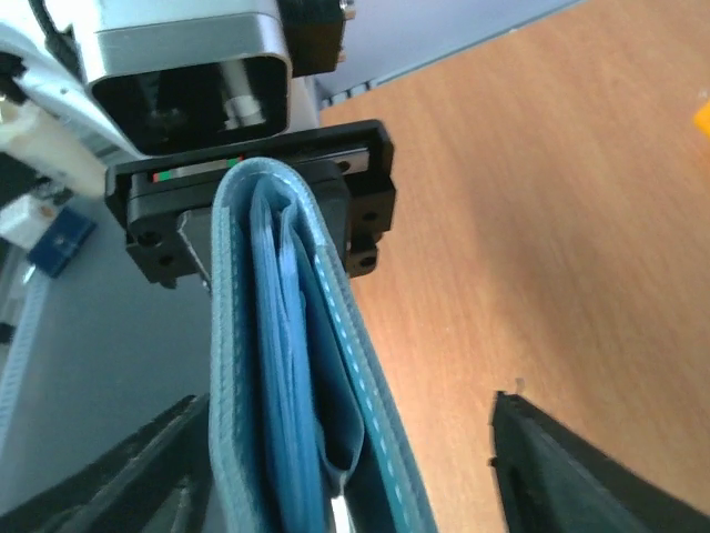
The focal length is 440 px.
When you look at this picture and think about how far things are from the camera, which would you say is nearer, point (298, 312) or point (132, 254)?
That would be point (298, 312).
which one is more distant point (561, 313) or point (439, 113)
Point (439, 113) is the more distant one.
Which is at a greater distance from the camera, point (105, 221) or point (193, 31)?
Point (105, 221), it's more distant.
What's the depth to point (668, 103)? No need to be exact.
The depth is 43 cm.
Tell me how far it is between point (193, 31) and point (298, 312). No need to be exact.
roughly 6 cm
